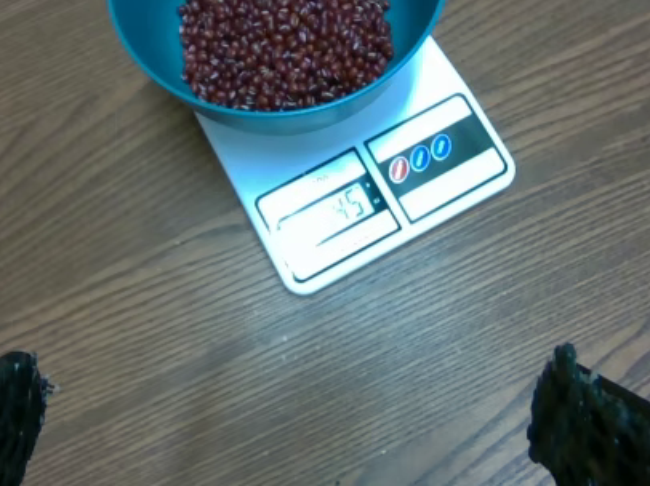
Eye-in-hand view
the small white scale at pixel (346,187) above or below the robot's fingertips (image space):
Above.
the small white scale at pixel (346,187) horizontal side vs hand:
Right.
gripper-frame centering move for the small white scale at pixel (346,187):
Right: 0.03 m / down: 0.06 m.
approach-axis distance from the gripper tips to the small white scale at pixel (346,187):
0.21 m.
